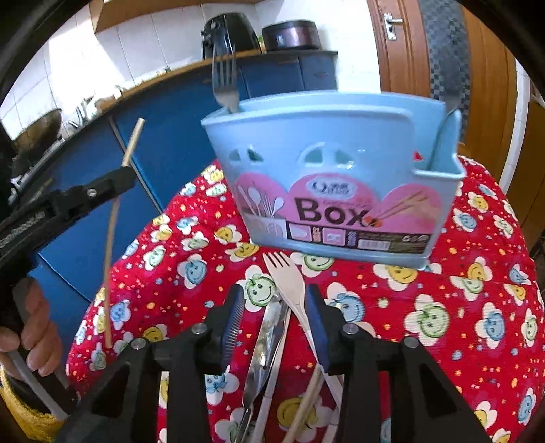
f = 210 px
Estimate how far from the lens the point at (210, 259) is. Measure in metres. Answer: 0.212
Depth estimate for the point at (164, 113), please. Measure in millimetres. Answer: 448
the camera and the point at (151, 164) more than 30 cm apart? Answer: yep
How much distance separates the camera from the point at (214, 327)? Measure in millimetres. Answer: 80
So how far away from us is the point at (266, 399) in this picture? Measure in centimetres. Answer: 11.1
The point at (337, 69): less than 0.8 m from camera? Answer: nope
